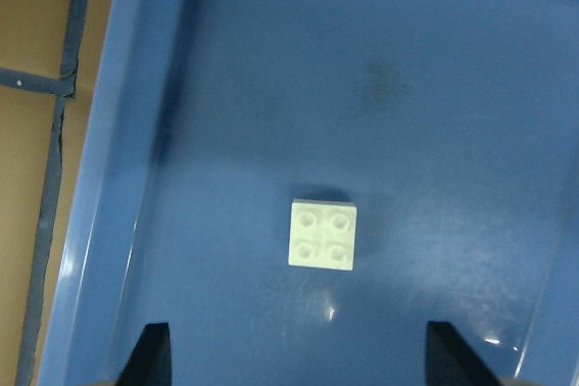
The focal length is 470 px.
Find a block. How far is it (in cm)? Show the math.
Position in the image: (321, 238)
Endpoints: (320, 268), (324, 201)
Size in the image = sqrt((324 - 320)^2 + (268 - 201)^2) = 67 px
Physical size: about 3.6 cm
Depth = focal length * physical size / size in the image = 470 * 3.6 / 67 = 25.3 cm
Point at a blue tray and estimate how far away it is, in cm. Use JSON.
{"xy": [355, 61], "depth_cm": 26.4}
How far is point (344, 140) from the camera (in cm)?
26.5
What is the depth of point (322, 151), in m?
0.266
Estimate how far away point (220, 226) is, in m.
0.276
